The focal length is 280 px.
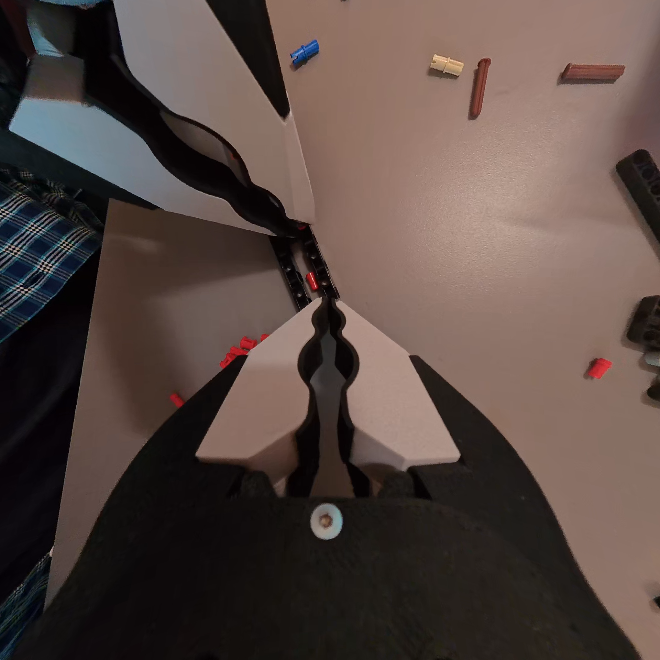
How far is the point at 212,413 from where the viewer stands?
0.074 m

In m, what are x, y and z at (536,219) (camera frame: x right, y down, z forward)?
(0.105, -0.056, 0.140)

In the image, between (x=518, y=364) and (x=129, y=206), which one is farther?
(x=129, y=206)

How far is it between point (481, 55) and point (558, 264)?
0.369 feet

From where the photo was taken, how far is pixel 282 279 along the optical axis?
0.543 feet

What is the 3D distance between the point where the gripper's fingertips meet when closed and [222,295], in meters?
0.071

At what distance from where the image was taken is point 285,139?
0.294 feet

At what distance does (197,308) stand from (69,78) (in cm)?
11.8

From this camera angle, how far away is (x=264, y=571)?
0.043m

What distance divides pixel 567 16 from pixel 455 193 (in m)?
0.092

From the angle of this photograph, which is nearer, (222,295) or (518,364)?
(518,364)

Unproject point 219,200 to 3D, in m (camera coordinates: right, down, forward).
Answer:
(-0.043, -0.050, 0.106)

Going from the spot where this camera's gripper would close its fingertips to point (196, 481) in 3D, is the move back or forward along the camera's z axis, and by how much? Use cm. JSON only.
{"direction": "back", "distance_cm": 9.4}

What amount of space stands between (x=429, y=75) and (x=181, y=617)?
21.5 cm

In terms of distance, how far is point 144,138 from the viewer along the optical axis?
0.081 m

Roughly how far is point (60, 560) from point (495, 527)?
1.022 feet

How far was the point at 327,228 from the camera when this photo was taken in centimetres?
15.9

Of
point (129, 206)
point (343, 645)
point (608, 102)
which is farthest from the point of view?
point (129, 206)

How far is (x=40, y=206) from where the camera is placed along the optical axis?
0.212 meters

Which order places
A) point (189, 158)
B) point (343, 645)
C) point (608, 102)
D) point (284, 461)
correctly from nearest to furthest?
point (343, 645)
point (284, 461)
point (189, 158)
point (608, 102)

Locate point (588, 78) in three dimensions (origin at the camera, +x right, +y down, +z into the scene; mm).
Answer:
(122, -118, 130)

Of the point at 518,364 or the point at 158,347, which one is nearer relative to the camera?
the point at 518,364

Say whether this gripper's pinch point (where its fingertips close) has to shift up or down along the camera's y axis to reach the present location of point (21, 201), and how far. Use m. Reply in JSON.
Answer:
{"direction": "up", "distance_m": 0.080}

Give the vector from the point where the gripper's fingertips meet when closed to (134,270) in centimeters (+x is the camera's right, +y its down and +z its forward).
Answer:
(-12.9, -2.4, 3.0)

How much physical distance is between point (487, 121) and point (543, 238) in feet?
0.215

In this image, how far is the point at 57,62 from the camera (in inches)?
2.78

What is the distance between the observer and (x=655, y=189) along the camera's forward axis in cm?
12.6
